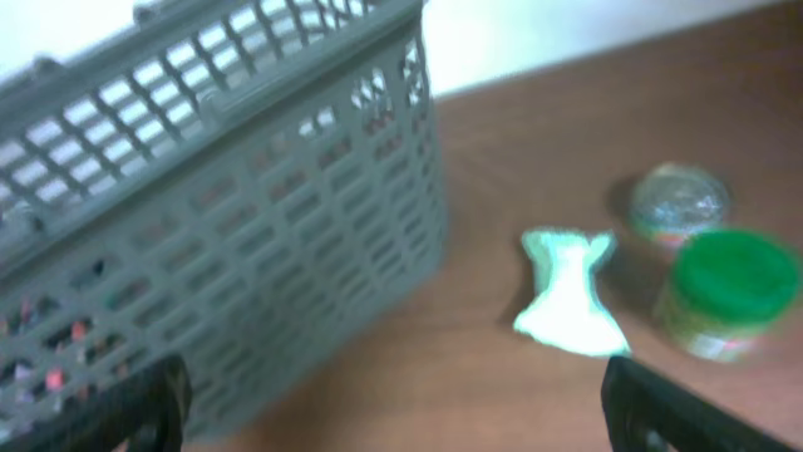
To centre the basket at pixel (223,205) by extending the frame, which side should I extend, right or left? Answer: left
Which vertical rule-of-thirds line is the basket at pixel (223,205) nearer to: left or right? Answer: left
